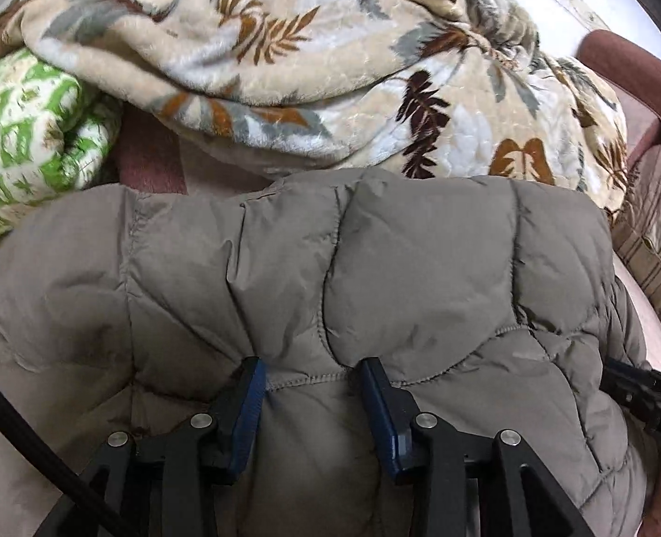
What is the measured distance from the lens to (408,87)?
23.0 centimetres

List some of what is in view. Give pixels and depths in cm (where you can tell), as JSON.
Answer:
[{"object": "black cable", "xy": [9, 408]}, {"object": "puffy grey-brown quilted jacket", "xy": [408, 268], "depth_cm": 11.1}, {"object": "striped box", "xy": [657, 239]}, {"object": "green-and-white quilt", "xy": [9, 155]}]

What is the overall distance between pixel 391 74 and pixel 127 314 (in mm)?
279

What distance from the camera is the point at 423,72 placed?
0.750 ft

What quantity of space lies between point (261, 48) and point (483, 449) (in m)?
0.296

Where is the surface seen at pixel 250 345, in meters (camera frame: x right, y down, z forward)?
(-0.032, 0.030, 0.108)

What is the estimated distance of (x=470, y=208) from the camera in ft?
0.393

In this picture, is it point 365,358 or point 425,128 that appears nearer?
point 365,358

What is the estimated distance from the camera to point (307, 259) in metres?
0.112

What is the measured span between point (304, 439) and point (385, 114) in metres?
0.254

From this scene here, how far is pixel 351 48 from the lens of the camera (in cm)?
21.4

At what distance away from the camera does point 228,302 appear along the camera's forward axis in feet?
0.349

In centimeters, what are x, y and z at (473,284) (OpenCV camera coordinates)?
(6.1, 0.6, 11.2)

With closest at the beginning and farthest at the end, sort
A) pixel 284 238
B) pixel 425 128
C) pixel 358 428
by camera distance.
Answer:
pixel 358 428
pixel 284 238
pixel 425 128

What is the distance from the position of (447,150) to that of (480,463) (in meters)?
0.284

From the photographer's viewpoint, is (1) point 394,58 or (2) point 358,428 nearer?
(2) point 358,428

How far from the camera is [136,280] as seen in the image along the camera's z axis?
0.104m

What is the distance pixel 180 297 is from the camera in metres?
0.103
